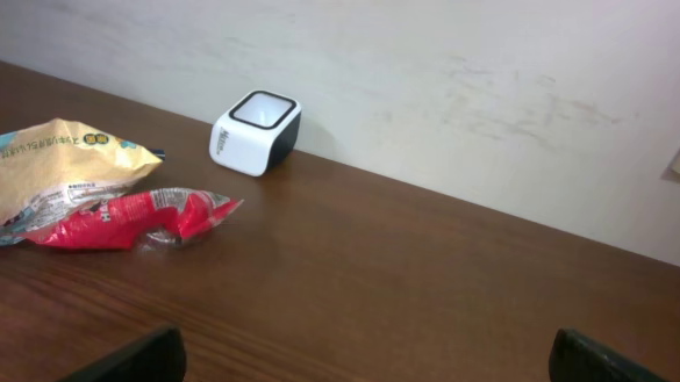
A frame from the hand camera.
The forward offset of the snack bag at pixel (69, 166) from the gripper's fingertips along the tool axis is 26.8 centimeters.
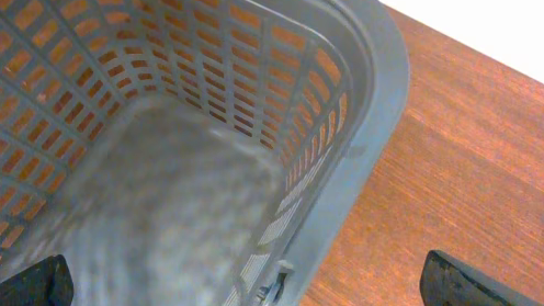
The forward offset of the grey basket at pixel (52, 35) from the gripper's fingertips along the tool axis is 27.7 centimeters.
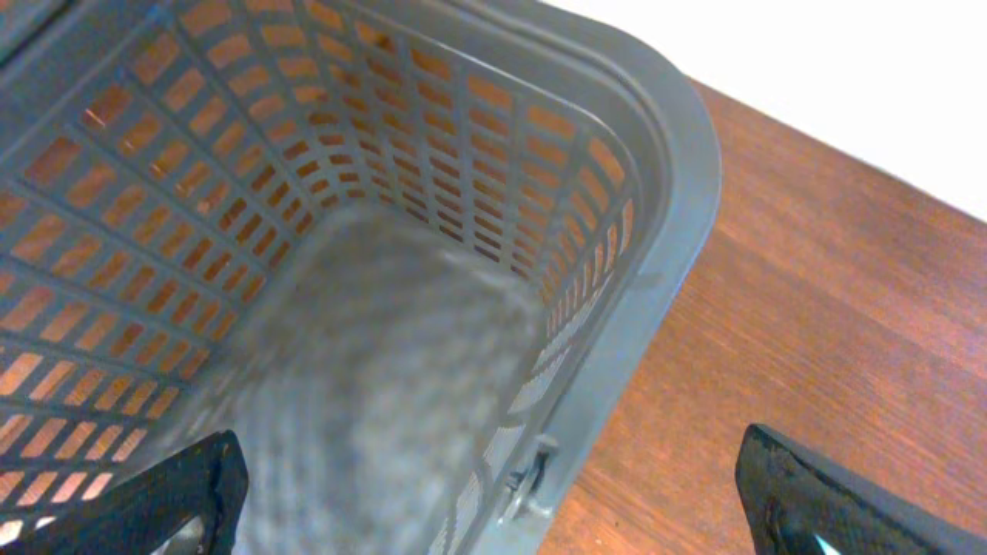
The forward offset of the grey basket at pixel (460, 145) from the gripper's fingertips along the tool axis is 25.3 centimeters.
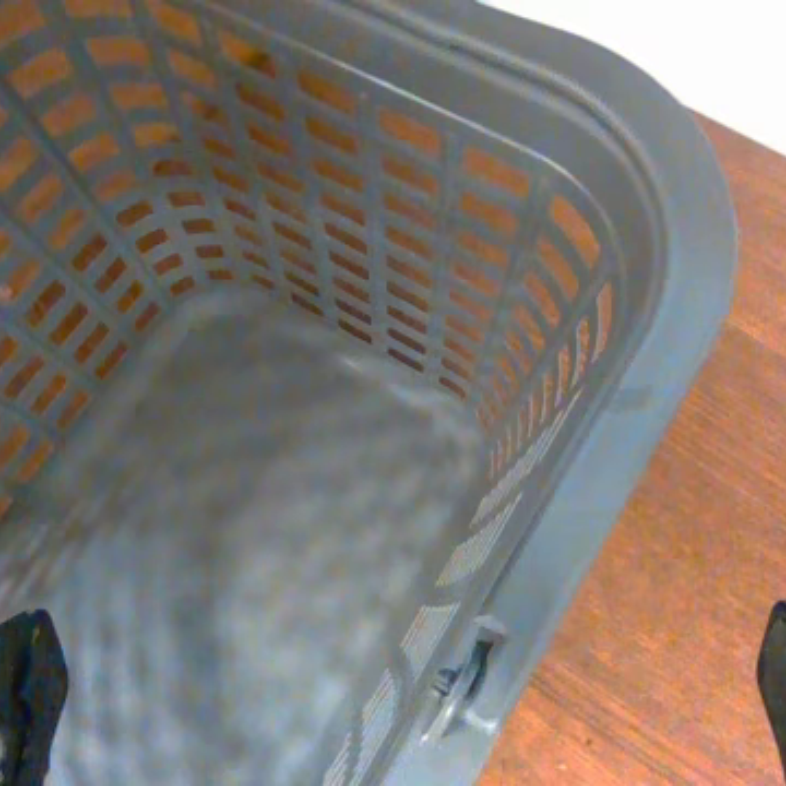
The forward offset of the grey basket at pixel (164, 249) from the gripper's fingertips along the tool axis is 34.6 centimeters.
